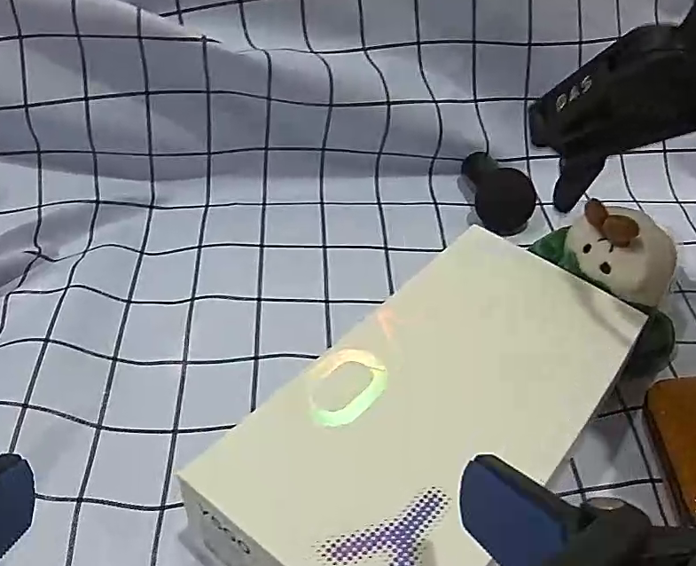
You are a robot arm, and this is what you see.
Operator: how far away is the spot at pixel (405, 9) from the camera in this shot
(in millimetres)
Robot: Approx. 367 mm.
Operator: Pick the farther one: the spot at pixel (6, 182) or the spot at pixel (139, 563).
Robot: The spot at pixel (6, 182).
Operator: At what distance from the camera does the spot at pixel (66, 157) appear? (in millimetres)
Robot: Approx. 361 mm.
Operator: How far is the spot at pixel (368, 246) from me, looking through this camera? (in millimetres)
Robot: Approx. 373 mm.
Operator: What's the distance to the spot at pixel (392, 58) from the camera position? (in millimetres)
Robot: Approx. 385 mm.
Operator: Tell me the distance between the spot at pixel (368, 246) and the spot at pixel (405, 9). (in millimetres)
Robot: Approx. 143 mm.
